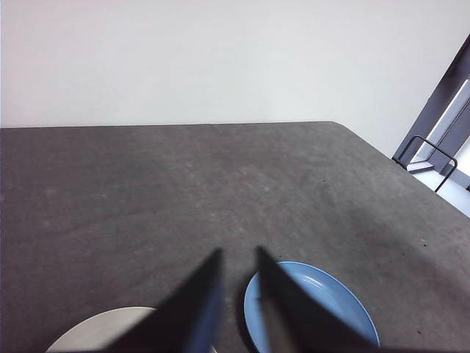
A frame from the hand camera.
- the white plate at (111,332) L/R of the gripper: Left
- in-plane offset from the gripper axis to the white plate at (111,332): 15 cm to the left, 23 cm down
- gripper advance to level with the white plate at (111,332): 20 cm
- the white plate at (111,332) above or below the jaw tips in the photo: Below
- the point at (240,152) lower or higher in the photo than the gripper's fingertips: Higher
